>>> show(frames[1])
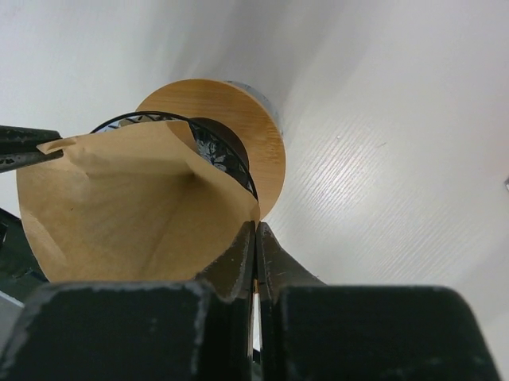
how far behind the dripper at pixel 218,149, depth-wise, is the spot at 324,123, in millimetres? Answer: 123
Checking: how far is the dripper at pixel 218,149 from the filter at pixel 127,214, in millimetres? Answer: 63
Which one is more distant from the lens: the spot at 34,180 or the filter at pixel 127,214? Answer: filter at pixel 127,214
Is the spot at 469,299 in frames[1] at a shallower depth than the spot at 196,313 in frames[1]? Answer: No
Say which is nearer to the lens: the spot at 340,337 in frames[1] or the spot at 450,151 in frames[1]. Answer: spot at 340,337 in frames[1]
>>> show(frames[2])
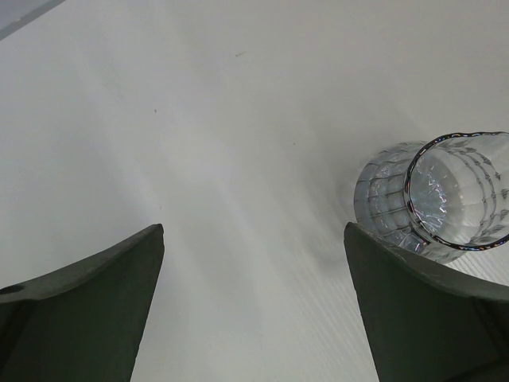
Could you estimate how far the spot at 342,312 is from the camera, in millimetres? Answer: 279
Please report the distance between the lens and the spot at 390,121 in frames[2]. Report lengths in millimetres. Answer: 300
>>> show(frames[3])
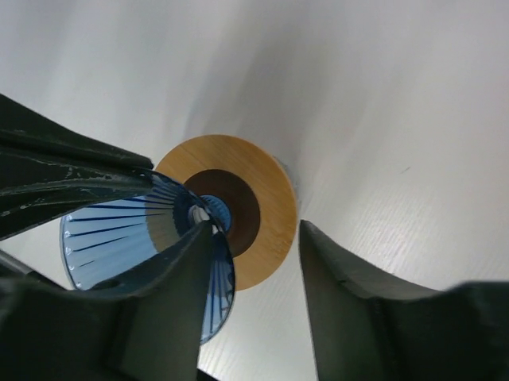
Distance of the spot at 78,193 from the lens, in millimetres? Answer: 143
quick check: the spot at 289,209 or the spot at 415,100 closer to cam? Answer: spot at 289,209
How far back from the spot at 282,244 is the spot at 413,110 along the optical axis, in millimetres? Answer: 65
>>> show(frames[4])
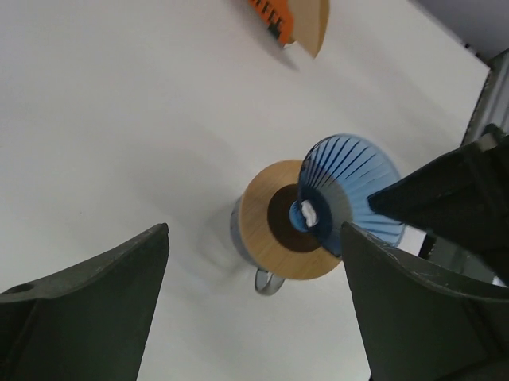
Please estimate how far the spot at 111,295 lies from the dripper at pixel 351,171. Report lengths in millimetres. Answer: 214
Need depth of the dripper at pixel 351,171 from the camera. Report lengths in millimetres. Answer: 260
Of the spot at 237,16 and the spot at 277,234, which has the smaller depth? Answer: spot at 277,234
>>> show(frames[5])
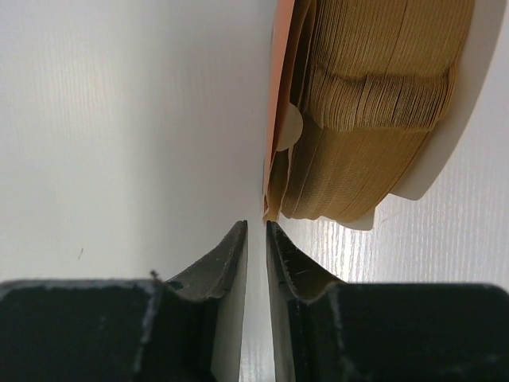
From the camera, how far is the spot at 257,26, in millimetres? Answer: 199
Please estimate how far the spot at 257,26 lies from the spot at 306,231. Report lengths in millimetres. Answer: 141
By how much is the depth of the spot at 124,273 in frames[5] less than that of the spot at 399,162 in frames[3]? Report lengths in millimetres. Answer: 52
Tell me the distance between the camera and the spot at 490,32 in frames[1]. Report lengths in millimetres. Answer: 264
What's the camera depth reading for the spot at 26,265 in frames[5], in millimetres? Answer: 252
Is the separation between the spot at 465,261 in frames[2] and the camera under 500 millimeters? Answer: Yes
